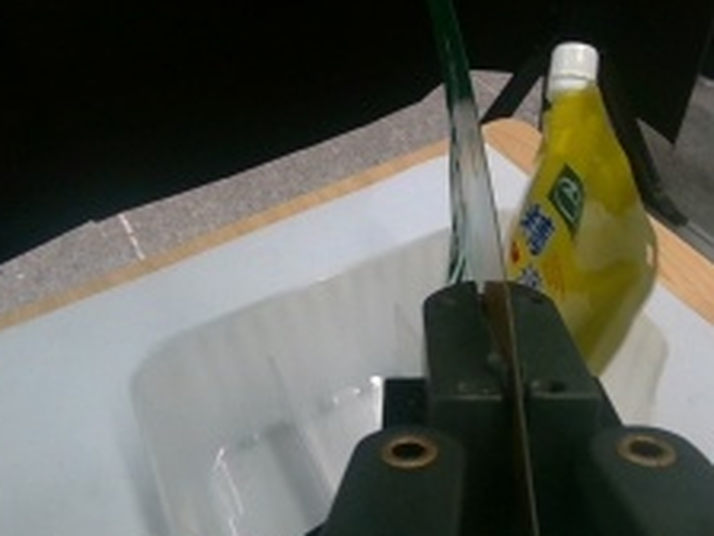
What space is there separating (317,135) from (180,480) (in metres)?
1.260

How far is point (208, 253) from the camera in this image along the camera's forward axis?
534 millimetres

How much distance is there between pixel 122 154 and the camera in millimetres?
1340

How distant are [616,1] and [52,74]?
1.068 metres

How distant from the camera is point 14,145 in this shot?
4.025ft

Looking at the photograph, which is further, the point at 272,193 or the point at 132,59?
the point at 272,193

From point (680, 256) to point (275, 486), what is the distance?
1.106ft

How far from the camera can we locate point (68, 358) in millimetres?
474

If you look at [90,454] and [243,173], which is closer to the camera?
[90,454]

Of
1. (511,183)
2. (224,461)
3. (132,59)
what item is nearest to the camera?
(224,461)

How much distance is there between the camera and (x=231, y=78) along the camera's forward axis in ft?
4.412

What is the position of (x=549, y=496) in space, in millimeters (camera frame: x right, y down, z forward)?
(22, 26, 76)

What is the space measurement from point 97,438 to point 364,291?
18.7cm

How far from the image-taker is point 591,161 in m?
0.255

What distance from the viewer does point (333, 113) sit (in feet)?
4.986

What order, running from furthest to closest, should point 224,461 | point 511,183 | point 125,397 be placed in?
point 511,183 > point 125,397 > point 224,461

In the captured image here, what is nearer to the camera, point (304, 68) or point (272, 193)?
point (304, 68)

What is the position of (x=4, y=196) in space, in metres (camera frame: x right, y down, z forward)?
(-0.610, -0.124, 1.276)

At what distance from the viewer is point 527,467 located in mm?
74

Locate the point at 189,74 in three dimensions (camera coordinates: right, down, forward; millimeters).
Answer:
(-298, -348, 1303)

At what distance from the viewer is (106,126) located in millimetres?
1290

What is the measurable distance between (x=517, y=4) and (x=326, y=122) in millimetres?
488

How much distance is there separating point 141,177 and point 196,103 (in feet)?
0.589
